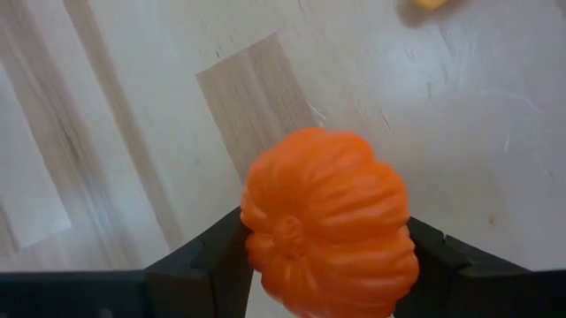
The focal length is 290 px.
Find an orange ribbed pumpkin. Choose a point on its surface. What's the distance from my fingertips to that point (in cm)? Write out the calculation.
Where the fingertips would meet: pixel (312, 210), depth ~ 10.9 cm
Orange ribbed pumpkin: pixel (327, 220), depth ~ 7.1 cm
Forward = object depth - fingertip depth = 7.1 - 10.9 = -3.8 cm
Right of the fingertips ~ 0.0 cm
Down from the fingertips ~ -0.4 cm
Distance = sqrt(forward**2 + right**2 + down**2) = sqrt((-3.8)**2 + 0.0**2 + (-0.4)**2) = 3.8 cm
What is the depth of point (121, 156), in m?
0.13
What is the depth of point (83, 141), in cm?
13.2
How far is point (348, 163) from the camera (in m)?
0.07
